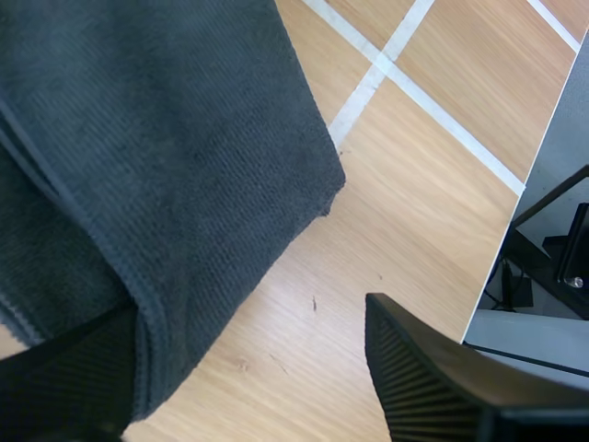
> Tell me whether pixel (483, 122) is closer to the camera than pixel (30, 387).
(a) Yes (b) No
b
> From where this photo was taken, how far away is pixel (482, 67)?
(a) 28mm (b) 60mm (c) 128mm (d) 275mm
d
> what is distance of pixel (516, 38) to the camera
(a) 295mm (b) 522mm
a
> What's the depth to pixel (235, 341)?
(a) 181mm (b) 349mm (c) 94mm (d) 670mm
a
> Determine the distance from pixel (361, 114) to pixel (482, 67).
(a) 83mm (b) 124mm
b
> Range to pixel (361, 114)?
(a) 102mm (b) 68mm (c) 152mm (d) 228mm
d
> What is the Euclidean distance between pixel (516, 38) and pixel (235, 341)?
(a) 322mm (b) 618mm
a
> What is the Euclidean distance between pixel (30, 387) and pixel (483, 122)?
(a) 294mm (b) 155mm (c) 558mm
a
